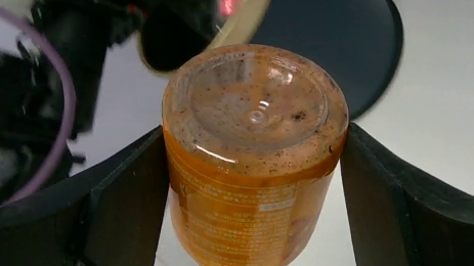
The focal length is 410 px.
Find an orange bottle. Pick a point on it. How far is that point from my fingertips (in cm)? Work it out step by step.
Where the fingertips would meet: at (257, 133), depth ≈ 14.9 cm
Orange bottle: at (256, 118), depth ≈ 12.9 cm
Forward = object depth - fingertip depth = 12.9 - 14.9 = -2.0 cm
Right of the fingertips ≈ 0.1 cm
Down from the fingertips ≈ -0.7 cm
Total distance = sqrt(forward^2 + right^2 + down^2) = sqrt((-2.0)^2 + 0.1^2 + (-0.7)^2) = 2.1 cm
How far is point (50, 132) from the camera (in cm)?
32.4
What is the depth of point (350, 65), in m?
0.473
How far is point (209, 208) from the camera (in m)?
0.124
